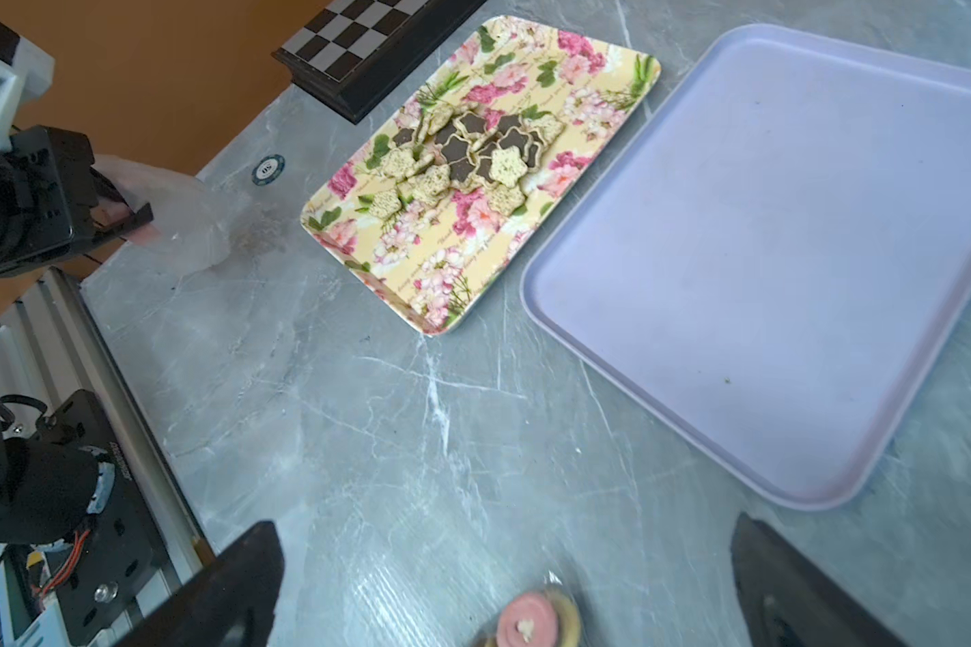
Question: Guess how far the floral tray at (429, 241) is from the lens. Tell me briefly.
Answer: The camera sees the floral tray at (429, 241) at a depth of 38.6 centimetres.

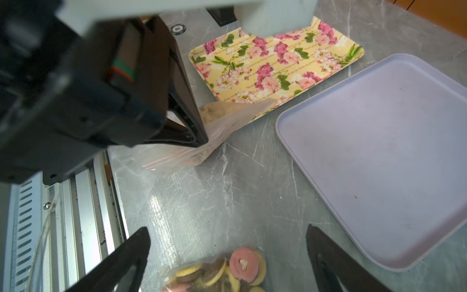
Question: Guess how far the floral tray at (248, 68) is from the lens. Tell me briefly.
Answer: The camera sees the floral tray at (248, 68) at a depth of 32.8 centimetres.

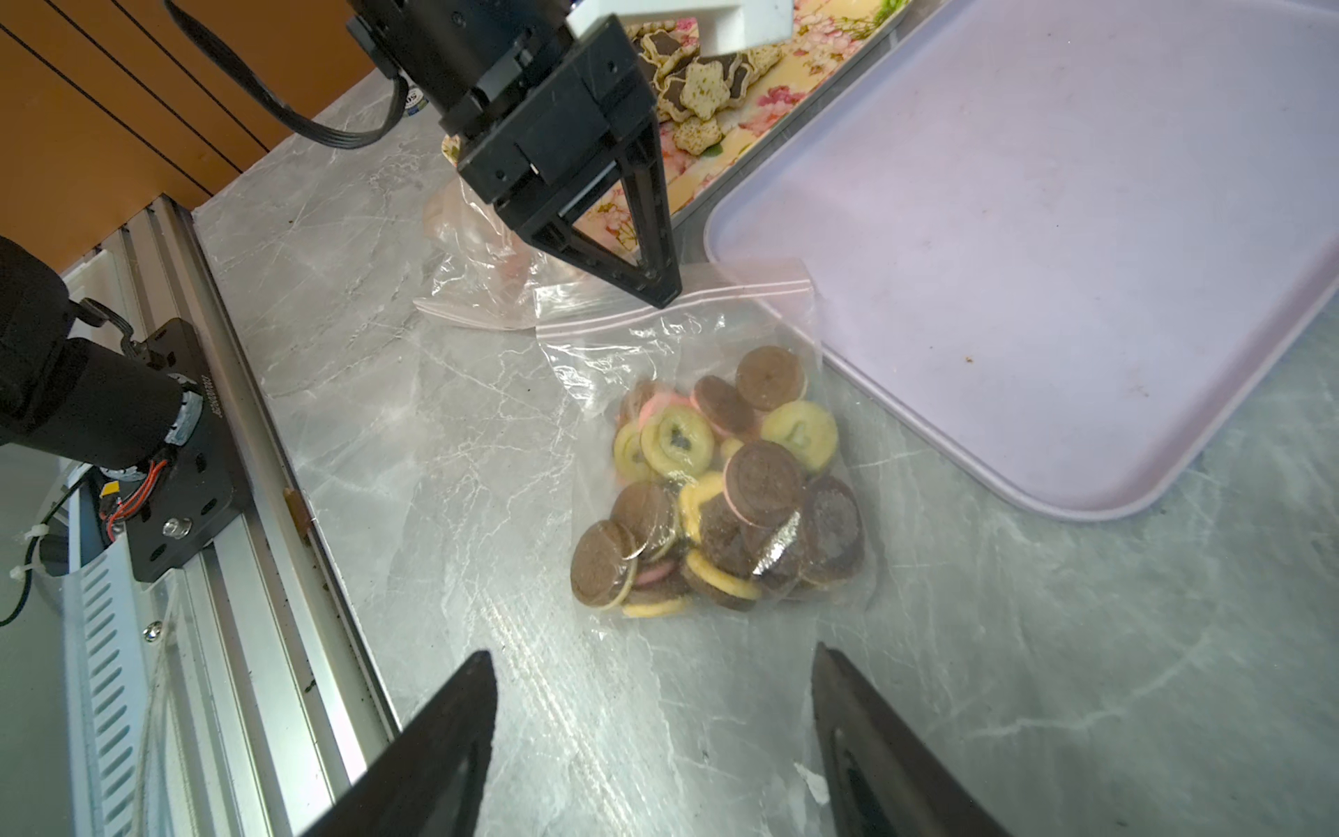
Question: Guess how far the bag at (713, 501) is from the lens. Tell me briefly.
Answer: The camera sees the bag at (713, 501) at a depth of 18.7 centimetres.

